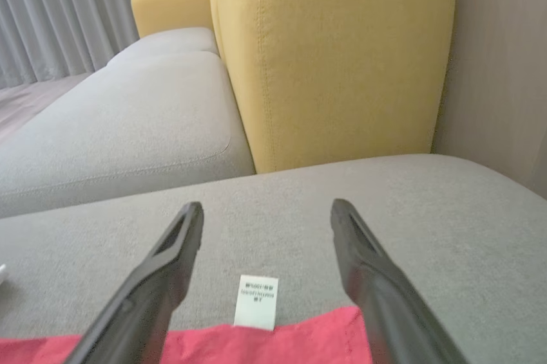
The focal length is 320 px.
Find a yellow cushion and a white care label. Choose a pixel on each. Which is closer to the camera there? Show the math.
Yellow cushion: pixel (172, 4), depth ≈ 243.8 cm
White care label: pixel (254, 315), depth ≈ 20.1 cm
Comparison: 20.1 < 243.8
Closer: white care label
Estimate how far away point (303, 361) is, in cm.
18.2
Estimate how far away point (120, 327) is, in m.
0.06
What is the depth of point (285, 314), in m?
0.21
